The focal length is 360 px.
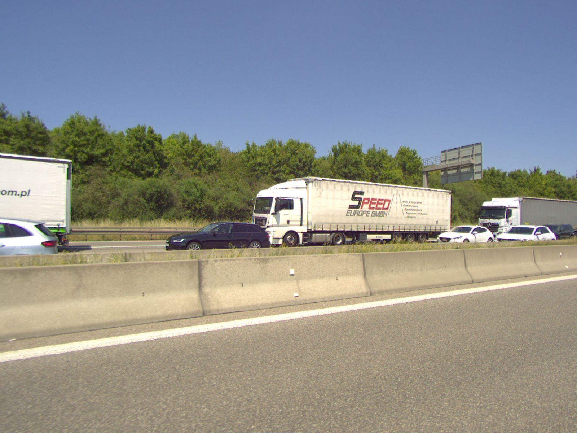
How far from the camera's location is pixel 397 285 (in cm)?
775

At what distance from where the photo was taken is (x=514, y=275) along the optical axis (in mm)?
9972

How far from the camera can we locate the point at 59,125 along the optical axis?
3678 cm

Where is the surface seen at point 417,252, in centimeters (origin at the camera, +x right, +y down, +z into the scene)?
(302, 81, 845)

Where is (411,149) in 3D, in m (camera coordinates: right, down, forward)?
(22.00, -11.57, 64.80)

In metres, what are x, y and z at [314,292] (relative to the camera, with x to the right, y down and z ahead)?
(0.48, 1.35, 6.55)

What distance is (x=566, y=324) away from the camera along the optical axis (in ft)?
17.8

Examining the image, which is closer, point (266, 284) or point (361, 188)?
point (266, 284)

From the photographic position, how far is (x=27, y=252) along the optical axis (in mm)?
8011

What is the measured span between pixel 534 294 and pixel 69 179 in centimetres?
1660

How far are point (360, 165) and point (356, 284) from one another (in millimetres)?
47309

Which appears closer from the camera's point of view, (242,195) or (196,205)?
(196,205)

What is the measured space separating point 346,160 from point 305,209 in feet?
110

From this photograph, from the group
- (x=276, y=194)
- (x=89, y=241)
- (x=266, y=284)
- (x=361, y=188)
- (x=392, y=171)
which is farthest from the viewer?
(x=392, y=171)

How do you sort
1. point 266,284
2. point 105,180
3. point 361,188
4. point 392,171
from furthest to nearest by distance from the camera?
1. point 392,171
2. point 105,180
3. point 361,188
4. point 266,284

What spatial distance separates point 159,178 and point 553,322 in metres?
35.3

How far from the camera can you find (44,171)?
14.5m

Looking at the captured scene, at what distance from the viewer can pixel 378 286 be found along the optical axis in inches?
292

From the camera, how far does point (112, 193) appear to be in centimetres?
3371

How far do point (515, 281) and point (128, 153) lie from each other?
122ft

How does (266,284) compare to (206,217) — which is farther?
(206,217)

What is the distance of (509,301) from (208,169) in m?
41.4

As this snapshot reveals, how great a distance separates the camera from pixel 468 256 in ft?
31.2
